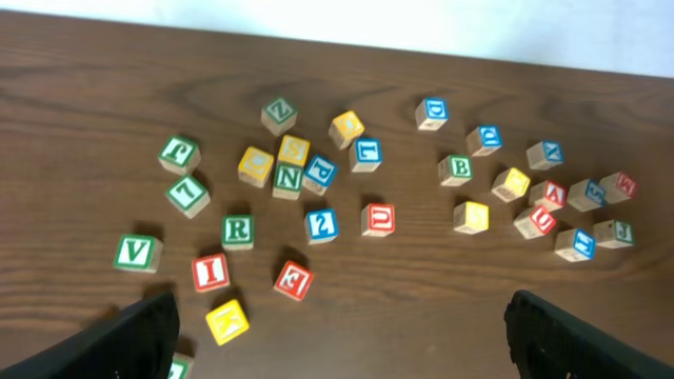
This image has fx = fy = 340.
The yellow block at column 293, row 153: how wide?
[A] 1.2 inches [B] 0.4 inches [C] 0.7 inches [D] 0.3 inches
A
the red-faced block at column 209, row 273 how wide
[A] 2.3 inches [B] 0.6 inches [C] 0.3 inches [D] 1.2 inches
D
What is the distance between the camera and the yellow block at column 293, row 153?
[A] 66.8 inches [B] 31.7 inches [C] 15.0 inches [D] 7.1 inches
C
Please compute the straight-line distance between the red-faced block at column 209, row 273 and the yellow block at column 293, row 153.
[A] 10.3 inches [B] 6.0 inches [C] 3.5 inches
B
